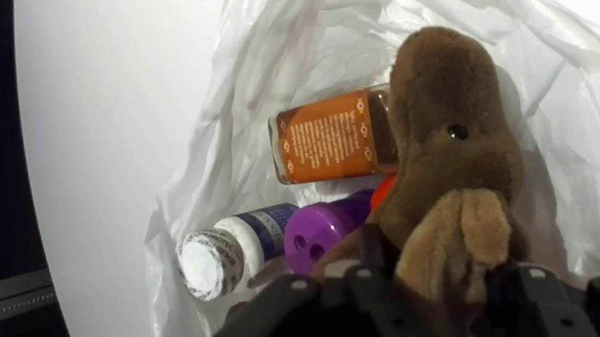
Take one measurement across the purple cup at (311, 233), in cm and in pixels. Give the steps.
Physical span: about 5.3 cm
Edge pixels: (285, 257), (357, 192)
Span in pixels = sqrt((357 - 285)^2 + (257 - 192)^2) = 97 px
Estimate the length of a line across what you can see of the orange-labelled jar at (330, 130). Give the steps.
Physical span: about 4.2 cm
Edge pixels: (326, 99), (338, 179)
Span in pixels = sqrt((338 - 326)^2 + (179 - 99)^2) = 81 px
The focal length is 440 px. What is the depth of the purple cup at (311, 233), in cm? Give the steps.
Depth = focal length * physical span / span in pixels = 440 * 5.3 / 97 = 24.0 cm
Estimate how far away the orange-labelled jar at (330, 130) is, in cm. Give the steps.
Depth = focal length * physical span / span in pixels = 440 * 4.2 / 81 = 22.8 cm
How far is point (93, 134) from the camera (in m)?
0.499
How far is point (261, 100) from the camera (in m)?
0.249
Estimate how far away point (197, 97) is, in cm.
36.5
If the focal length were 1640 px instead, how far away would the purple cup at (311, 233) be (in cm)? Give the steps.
Depth = focal length * physical span / span in pixels = 1640 * 5.3 / 97 = 89.6 cm
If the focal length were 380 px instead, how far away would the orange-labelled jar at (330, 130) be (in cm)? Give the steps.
Depth = focal length * physical span / span in pixels = 380 * 4.2 / 81 = 19.7 cm
